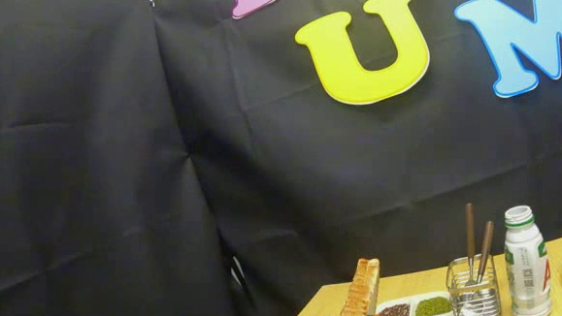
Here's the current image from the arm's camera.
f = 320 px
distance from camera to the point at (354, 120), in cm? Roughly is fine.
Roughly 75 cm.
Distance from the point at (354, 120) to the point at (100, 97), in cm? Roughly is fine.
Roughly 69 cm.
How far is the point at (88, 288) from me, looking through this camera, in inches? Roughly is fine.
Roughly 23 in.
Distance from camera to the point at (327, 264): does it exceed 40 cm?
Yes.
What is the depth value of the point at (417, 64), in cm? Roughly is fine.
Roughly 68 cm.
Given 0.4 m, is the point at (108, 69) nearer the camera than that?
No.
